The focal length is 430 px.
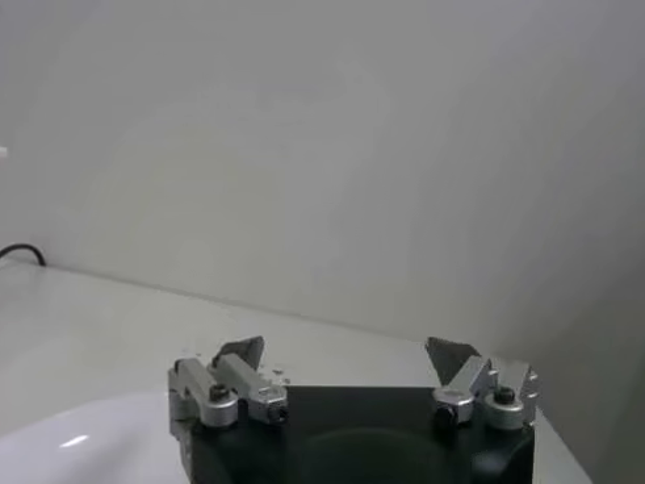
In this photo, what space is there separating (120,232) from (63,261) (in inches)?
3.83

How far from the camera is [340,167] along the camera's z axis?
0.538 metres

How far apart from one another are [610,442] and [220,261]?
58.6 centimetres

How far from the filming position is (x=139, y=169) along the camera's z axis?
56.4 cm

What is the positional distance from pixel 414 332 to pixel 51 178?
1.738 ft

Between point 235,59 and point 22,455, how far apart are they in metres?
0.449

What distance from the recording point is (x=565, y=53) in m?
0.488

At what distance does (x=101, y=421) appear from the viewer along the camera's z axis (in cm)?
29.8

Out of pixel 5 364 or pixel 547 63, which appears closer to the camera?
pixel 5 364

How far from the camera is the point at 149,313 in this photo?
1.715 ft

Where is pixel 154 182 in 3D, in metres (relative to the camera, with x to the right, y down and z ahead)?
(-0.221, -0.078, 0.566)

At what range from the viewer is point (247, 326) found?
53.5 centimetres

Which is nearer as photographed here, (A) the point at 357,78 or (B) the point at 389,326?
(A) the point at 357,78

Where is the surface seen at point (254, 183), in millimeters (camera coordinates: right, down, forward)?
(-87, -75, 553)

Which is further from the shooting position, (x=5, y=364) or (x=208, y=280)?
(x=208, y=280)

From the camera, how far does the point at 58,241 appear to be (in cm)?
59.6

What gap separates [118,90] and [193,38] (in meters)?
0.118

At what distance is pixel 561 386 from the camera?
0.568m

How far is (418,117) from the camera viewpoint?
51.7 centimetres

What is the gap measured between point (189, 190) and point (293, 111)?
0.555 feet

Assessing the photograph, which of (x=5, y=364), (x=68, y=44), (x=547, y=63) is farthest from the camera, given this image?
(x=68, y=44)

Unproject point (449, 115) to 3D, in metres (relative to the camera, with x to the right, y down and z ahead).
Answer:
(0.153, -0.152, 0.513)

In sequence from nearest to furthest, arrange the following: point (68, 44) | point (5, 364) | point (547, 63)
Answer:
1. point (5, 364)
2. point (547, 63)
3. point (68, 44)
